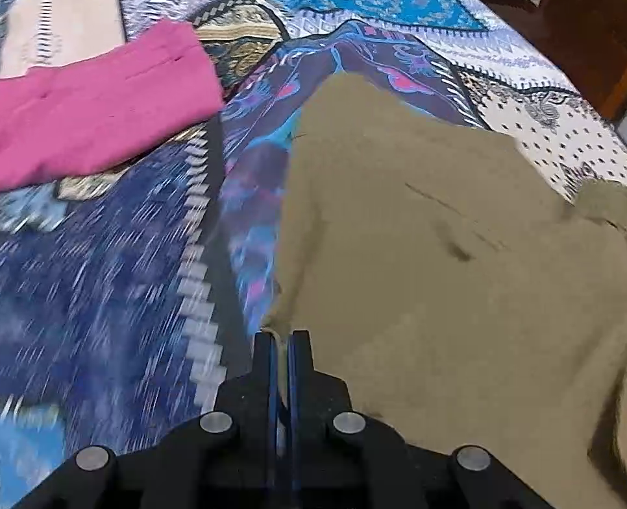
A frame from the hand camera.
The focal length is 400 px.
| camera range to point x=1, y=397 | 0.172 metres. |
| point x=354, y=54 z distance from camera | 0.263 metres. |
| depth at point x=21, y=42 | 0.339 metres. |
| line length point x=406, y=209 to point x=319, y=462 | 0.111 metres. |
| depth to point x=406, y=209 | 0.158 metres. |
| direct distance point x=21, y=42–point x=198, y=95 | 0.289 metres. |
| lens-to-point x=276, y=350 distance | 0.107 metres. |
